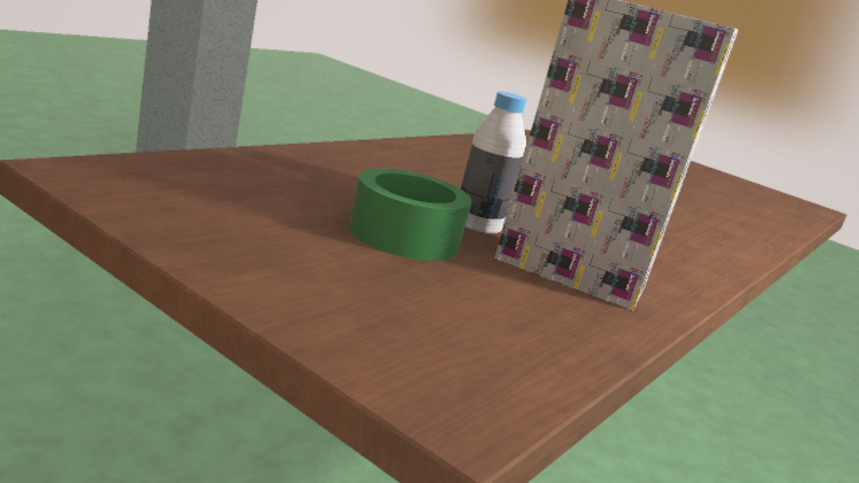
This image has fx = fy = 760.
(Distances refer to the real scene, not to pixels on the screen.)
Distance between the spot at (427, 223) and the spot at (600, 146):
16 centimetres
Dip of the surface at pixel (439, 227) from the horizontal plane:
90°
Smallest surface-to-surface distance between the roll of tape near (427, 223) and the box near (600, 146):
3 centimetres
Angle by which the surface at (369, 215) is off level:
90°
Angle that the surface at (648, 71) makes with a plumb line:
0°
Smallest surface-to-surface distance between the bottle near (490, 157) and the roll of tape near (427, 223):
4 centimetres
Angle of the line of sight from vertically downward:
70°
